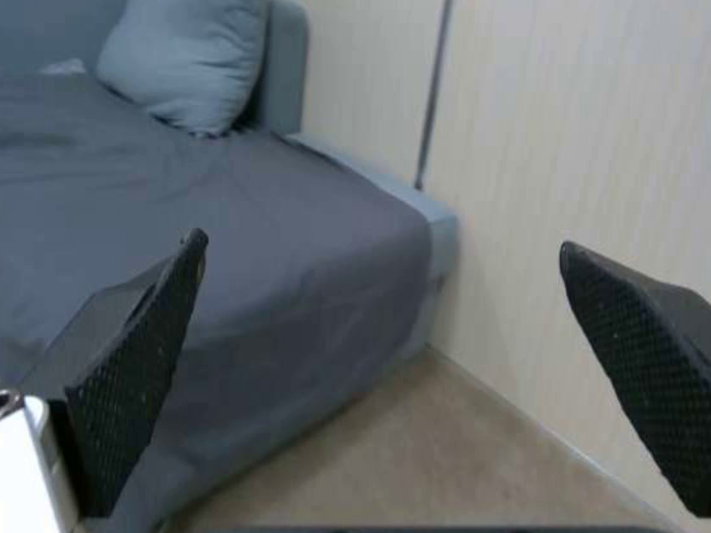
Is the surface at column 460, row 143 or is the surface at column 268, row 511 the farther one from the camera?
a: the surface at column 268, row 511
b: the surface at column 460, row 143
b: the surface at column 460, row 143
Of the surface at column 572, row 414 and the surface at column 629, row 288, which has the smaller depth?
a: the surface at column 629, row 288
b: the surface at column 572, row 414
a: the surface at column 629, row 288
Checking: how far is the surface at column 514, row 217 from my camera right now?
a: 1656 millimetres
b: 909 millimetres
b: 909 millimetres
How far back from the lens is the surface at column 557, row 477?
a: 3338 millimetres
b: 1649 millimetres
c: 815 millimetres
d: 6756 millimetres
c: 815 millimetres
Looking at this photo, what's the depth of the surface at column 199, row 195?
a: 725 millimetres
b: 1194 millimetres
a: 725 millimetres
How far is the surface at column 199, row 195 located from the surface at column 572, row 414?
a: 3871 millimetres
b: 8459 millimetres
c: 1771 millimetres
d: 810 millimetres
d: 810 millimetres
